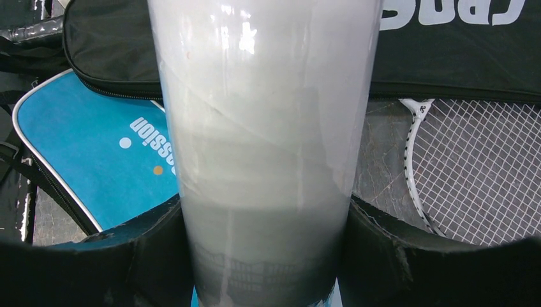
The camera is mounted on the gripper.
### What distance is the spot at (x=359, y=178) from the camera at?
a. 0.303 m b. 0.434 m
a. 0.303 m

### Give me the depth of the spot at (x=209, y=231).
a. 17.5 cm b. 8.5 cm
b. 8.5 cm

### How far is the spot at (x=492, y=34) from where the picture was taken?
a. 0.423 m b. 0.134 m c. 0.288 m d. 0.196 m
c. 0.288 m

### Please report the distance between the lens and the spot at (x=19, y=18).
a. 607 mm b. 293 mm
b. 293 mm

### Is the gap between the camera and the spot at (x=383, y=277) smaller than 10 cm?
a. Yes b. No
a. Yes

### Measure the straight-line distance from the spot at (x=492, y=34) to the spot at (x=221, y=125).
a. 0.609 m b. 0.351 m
b. 0.351 m

